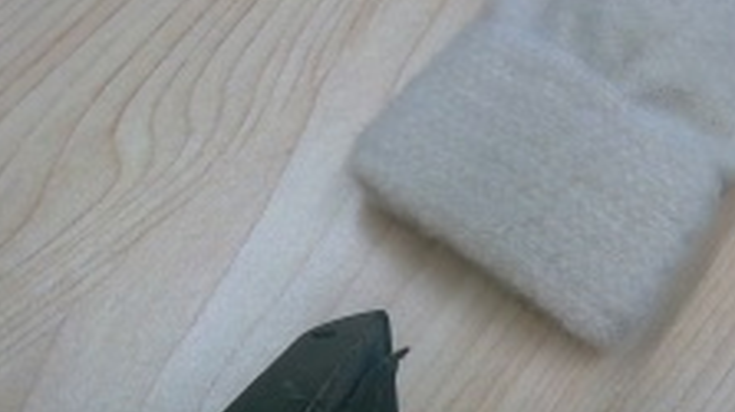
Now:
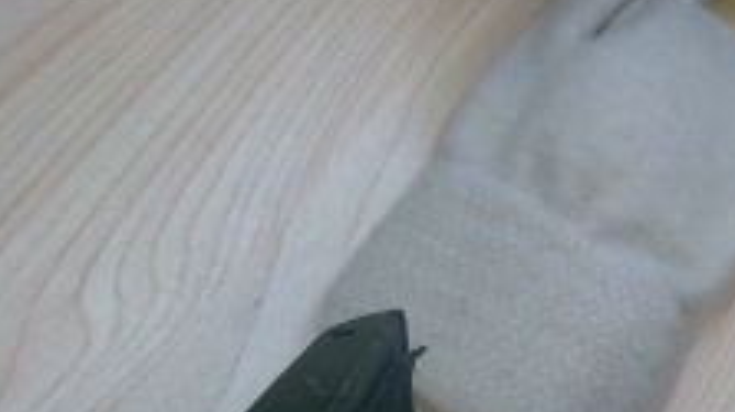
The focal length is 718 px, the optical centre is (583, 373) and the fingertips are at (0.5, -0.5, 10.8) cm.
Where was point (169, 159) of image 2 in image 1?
[212, 10]
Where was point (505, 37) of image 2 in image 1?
out of view
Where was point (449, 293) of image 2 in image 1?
[482, 141]
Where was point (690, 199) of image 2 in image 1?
out of view
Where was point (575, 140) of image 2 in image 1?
out of view
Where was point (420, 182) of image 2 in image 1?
[461, 37]
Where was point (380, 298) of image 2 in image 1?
[412, 142]
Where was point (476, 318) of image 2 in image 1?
[507, 164]
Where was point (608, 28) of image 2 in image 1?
out of view
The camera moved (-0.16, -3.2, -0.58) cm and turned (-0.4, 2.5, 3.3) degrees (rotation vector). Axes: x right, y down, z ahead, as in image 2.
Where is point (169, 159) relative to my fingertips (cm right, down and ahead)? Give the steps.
Match in image 1: (212, 10)
Lens distortion: small
With the camera's turn undone = (212, 10) rotated by (0.4, -2.5, -3.3) degrees = (149, 18)
Disparity in y = 18 - 159 = -141 px
Pixels from centre = 18 - 373 = -355 px
Depth = (focal length * move down - pixels from centre * move ahead) / disparity = (718 * (-3.2) - (-355) * (-0.58)) / (-141) = (-2297.6 - 205.9) / (-141) = -2503.5 / (-141) = 17.8 cm
Right of the camera = (x - centre x) * depth / focal length = (169 - 583) * 17.8 / 718 = -10.3 cm
Down from the camera = (y - centre y) * depth / focal length = (159 - 373) * 17.8 / 718 = -5.3 cm
From the fingertips = (right, down, depth) - fingertips = (-10.3, -5.3, 17.8) - (0.5, -0.5, 10.8) = (-10.8, -4.8, 7.0) cm
Would the fingertips close on that exact spot? no
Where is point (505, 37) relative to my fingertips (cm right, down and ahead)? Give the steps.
Match in image 1: out of view, so can't triangulate
Estimated depth ~ 21.0 cm
Right of the camera = (x - centre x) * depth / focal length = (505 - 583) * 21.0 / 718 = -2.3 cm
Down from the camera = (y - centre y) * depth / focal length = (37 - 373) * 21.0 / 718 = -9.8 cm
From the fingertips = (right, down, depth) - fingertips = (-2.3, -9.8, 21.0) - (0.5, -0.5, 10.8) = (-2.8, -9.3, 10.2) cm
Would the fingertips close on that exact spot? no
